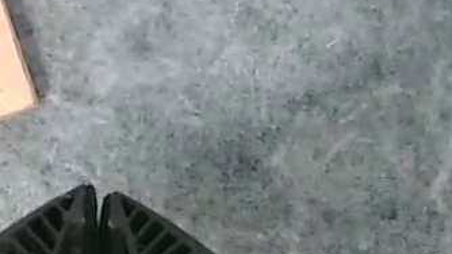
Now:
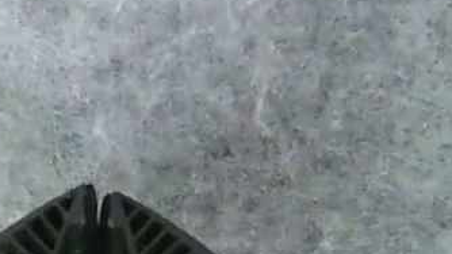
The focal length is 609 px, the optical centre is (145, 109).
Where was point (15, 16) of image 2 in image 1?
[223, 25]
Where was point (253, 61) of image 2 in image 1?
[446, 133]
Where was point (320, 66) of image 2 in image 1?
out of view
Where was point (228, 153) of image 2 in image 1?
[396, 218]
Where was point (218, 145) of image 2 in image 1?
[389, 207]
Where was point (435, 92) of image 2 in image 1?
out of view
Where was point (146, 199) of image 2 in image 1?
[304, 241]
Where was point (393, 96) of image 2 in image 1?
out of view
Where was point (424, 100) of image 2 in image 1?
out of view
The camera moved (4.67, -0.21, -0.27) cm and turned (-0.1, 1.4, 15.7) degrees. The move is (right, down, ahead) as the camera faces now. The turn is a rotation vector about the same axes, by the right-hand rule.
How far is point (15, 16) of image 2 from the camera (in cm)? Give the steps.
In image 1: (223, 25)
Lens distortion: small
Corrected for the turn = (223, 25) rotated by (0.1, -1.4, -15.7) degrees = (182, 8)
Parallax in x = 182 - 15 = 167 px
Pixels from centre = 182 - 145 = 37 px
Depth = (focal length * move right - pixels from centre * move ahead) / parallax = (609 * 4.67 - 37 * (-0.27)) / 167 = (2844.03 - (-9.99)) / 167 = 2854.02 / 167 = 17.1 cm
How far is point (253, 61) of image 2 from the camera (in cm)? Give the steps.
In image 1: (446, 133)
Lens distortion: small
Corrected for the turn = (446, 133) rotated by (0.1, -1.4, -15.7) degrees = (423, 52)
Parallax in x = 423 - 253 = 170 px
Pixels from centre = 423 - 145 = 278 px
Depth = (focal length * move right - pixels from centre * move ahead) / parallax = (609 * 4.67 - 278 * (-0.27)) / 170 = (2844.03 - (-75.06)) / 170 = 2919.09 / 170 = 17.2 cm
